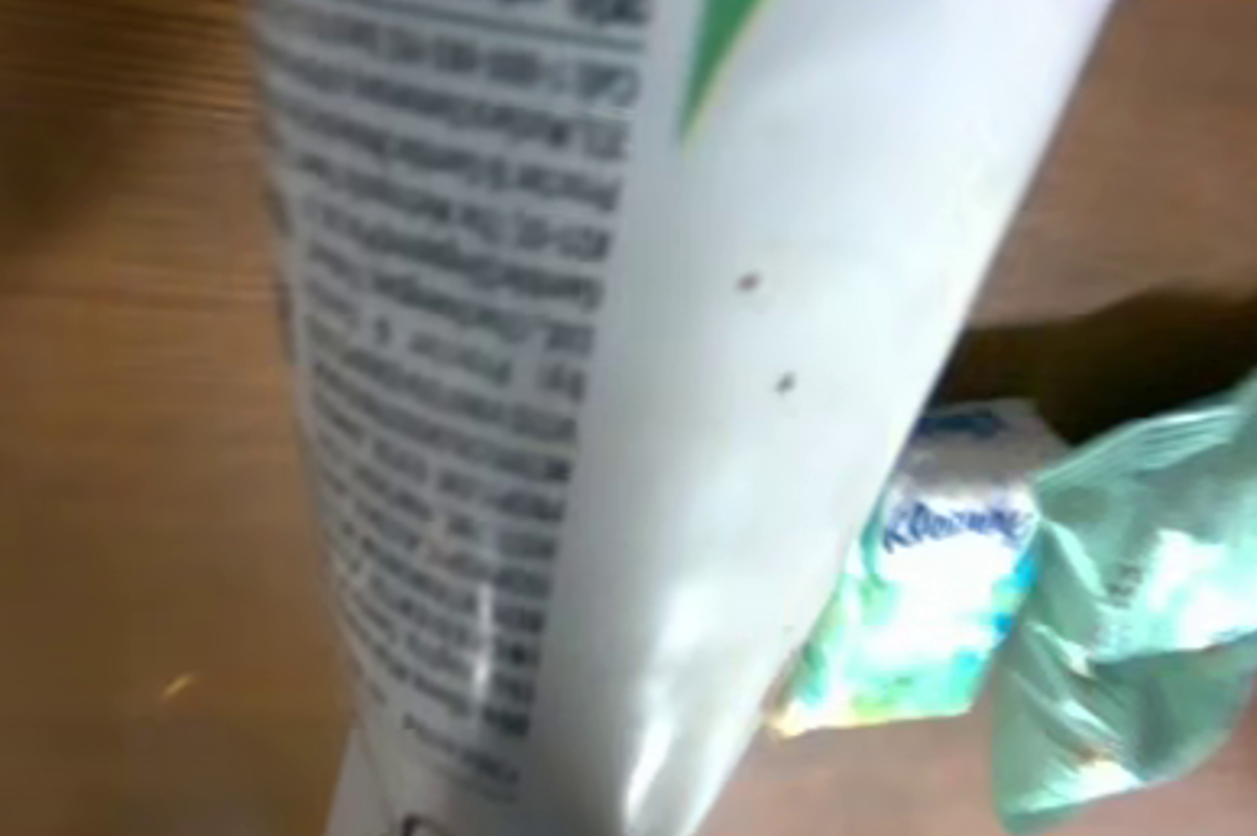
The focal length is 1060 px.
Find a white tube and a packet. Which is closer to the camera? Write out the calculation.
White tube: pixel (659, 121), depth ~ 4.9 cm
Packet: pixel (931, 584), depth ~ 21.2 cm
Depths: 4.9 < 21.2
Closer to the camera: white tube
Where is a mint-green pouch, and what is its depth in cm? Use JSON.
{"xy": [1197, 510], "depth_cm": 21.3}
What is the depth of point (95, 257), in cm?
15.8
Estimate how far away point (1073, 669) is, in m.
0.235
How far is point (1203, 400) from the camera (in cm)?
22.9
